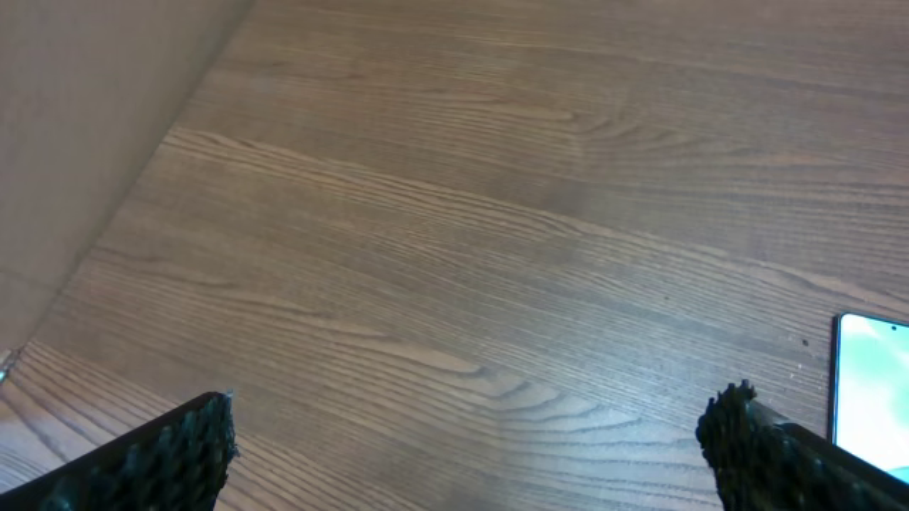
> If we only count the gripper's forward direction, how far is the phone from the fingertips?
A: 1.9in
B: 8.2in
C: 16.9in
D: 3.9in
B
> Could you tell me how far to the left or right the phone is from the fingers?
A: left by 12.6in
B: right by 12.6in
B
